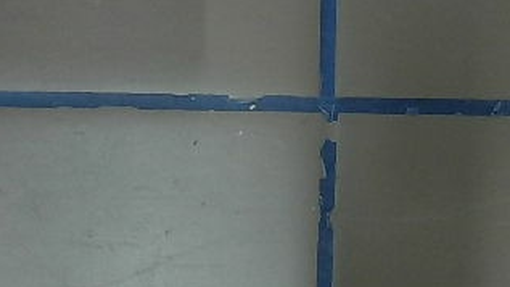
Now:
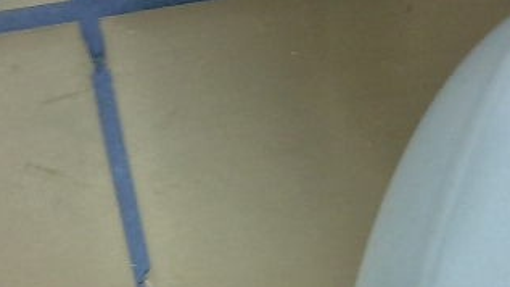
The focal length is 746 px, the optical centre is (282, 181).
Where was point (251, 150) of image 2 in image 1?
[57, 234]
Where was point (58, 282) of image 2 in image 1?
out of view
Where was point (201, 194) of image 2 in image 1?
[12, 264]
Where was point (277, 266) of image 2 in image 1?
out of view
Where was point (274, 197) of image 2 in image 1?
[71, 280]
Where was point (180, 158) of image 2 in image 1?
[0, 229]
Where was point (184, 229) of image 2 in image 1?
out of view
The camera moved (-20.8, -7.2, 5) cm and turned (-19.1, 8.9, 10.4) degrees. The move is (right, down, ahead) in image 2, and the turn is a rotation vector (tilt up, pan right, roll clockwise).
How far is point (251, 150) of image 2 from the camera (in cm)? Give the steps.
In image 1: (57, 234)
Lens distortion: small
Corrected for the turn = (57, 234) rotated by (19.1, -8.9, -10.4) degrees = (-93, 33)
Disparity in x = -93 - 251 = -344 px
Pixels from centre = -93 - 282 = -375 px
Depth = (focal length × move right - pixels from centre × move ahead) / disparity = (746 × (-20.8) - (-375) × 5) / (-344) = (-15516.8 - (-1875)) / (-344) = -13641.8 / (-344) = 39.7 cm
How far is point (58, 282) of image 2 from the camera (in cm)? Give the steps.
In image 1: out of view, so can't triangulate
Depth ≈ 40.8 cm
